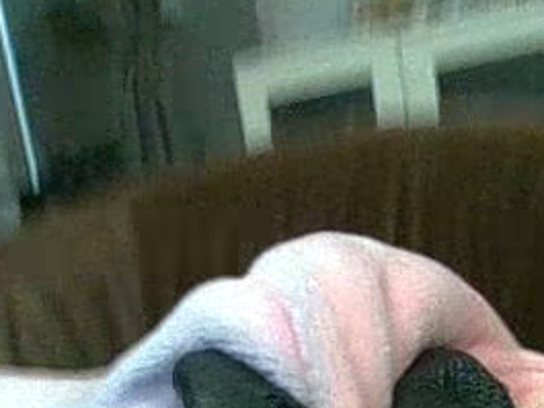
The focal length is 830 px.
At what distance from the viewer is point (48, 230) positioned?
0.91m

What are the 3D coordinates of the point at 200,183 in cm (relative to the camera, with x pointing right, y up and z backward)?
(-7.9, 2.0, -93.1)

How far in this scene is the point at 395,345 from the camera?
86 mm

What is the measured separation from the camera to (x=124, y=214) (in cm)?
92.5

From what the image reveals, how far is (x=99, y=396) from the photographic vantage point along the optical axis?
0.11 metres

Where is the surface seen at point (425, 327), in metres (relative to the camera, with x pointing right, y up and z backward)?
(0.017, -0.013, -0.089)

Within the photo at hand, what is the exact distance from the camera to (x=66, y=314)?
2.767ft

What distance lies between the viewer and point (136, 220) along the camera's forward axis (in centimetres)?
91.6

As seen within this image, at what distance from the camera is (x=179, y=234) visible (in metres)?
0.89

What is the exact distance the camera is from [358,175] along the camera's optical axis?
85.4cm

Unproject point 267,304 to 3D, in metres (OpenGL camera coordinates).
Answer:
(0.000, -0.010, -0.085)

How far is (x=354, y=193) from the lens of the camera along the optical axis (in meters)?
0.84
